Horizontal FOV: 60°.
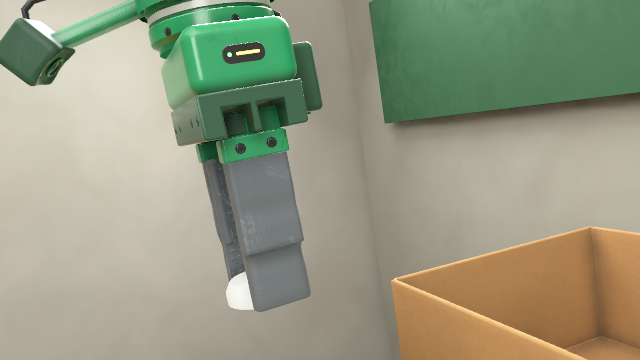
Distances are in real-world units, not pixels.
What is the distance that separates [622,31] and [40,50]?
1.153m

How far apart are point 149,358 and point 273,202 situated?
7.095 ft

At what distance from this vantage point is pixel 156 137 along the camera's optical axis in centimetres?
217.6

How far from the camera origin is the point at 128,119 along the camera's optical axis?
2136mm

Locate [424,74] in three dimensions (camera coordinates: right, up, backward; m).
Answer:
(0.338, 0.341, -1.789)

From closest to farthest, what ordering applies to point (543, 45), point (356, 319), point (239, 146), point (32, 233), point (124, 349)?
point (239, 146) → point (543, 45) → point (32, 233) → point (124, 349) → point (356, 319)

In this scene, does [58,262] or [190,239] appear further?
[190,239]

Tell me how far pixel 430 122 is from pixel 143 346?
1.406 metres

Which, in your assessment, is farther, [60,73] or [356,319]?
[356,319]

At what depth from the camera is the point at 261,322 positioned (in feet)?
7.751

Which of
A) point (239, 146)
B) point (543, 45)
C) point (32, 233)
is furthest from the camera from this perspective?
point (32, 233)

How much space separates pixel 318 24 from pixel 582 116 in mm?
1383

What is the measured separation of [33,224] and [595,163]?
185.8cm

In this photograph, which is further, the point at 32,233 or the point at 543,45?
the point at 32,233

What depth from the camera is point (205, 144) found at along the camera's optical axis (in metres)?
0.307

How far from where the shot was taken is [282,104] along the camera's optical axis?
9.90 inches

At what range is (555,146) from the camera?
54.28 inches

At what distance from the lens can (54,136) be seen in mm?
2044

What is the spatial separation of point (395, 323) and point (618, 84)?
152.2cm

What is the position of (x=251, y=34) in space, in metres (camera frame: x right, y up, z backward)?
(-0.030, 0.063, -0.241)

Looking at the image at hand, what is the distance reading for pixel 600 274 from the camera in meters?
1.020

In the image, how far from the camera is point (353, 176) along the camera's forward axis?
2495 mm

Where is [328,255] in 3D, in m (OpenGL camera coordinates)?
(0.038, -0.336, -2.465)
